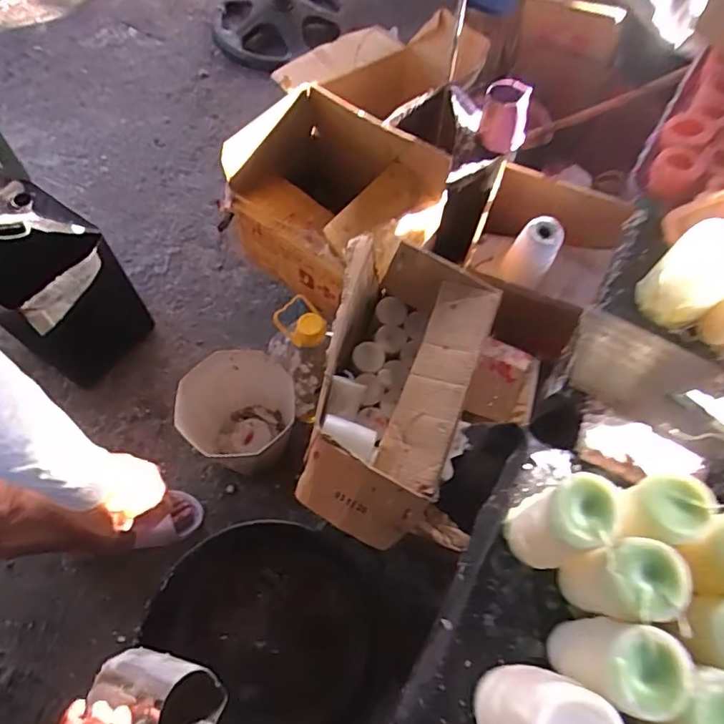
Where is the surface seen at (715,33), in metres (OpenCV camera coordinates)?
(0.465, -0.433, 0.712)

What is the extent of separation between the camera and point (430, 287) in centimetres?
89.2

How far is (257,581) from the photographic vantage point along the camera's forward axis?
42.40 inches

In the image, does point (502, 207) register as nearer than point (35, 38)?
Yes

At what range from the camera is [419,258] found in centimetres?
87.6

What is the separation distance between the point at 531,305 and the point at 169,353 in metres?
0.81

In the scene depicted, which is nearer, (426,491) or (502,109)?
(426,491)

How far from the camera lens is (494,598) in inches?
17.48

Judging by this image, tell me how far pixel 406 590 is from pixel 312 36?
160.8cm

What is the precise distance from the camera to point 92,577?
3.445 ft

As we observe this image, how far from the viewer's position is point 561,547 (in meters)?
0.40

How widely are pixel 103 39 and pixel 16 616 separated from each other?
4.983 ft

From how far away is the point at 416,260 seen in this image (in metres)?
0.88

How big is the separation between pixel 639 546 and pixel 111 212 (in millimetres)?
1425

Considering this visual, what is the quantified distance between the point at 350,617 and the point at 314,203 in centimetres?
81.7

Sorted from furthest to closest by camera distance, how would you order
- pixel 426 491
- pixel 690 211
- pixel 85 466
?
pixel 426 491
pixel 690 211
pixel 85 466

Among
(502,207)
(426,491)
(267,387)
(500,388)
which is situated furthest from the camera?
(502,207)

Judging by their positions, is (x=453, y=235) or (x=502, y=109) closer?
(x=502, y=109)

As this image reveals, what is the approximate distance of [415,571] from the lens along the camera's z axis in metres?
1.05

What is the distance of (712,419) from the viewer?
1.670 ft

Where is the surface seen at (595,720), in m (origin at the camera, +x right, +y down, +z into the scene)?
(0.137, 0.210, 0.317)

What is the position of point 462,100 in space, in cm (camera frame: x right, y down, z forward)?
(22.3, -58.1, 120.2)

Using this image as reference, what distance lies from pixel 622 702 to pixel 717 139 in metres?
0.60
